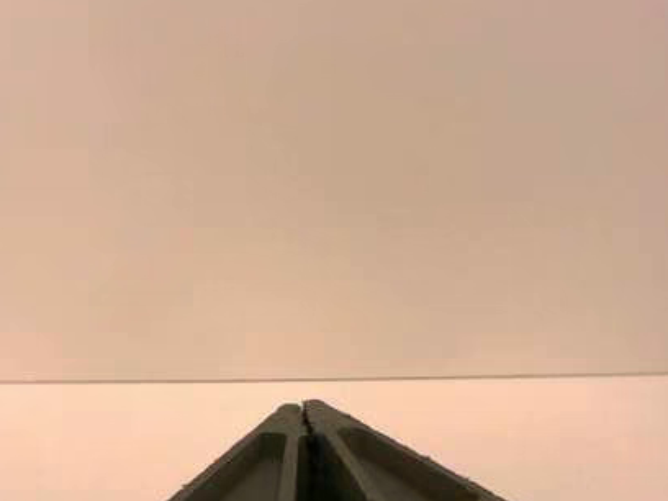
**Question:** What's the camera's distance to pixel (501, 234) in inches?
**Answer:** 27.0 inches.

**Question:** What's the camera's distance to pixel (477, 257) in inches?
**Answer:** 27.2 inches.

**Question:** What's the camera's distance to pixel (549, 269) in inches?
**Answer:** 27.9 inches.

